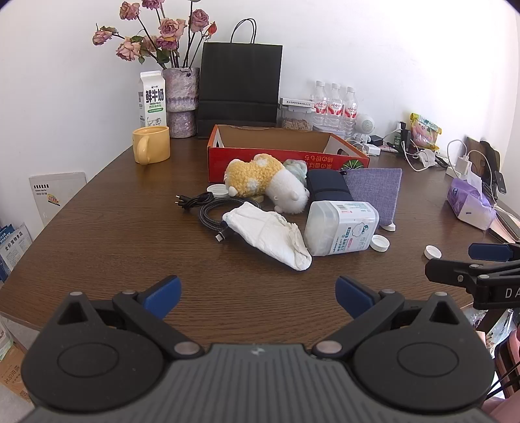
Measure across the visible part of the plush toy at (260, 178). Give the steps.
Physical size ≈ 13.5 cm
Edges: (227, 167), (309, 195)
Size in pixels = sqrt((309 - 227)^2 + (195 - 167)^2) = 87 px
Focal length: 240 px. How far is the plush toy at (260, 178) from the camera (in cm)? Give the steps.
Depth = focal length * physical size / size in pixels = 240 * 13.5 / 87 = 37.2 cm
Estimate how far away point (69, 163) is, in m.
0.835
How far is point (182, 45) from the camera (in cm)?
66.4
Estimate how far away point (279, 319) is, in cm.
21.8
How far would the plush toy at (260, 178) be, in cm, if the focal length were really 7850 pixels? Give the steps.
Depth = focal length * physical size / size in pixels = 7850 * 13.5 / 87 = 1218.1 cm
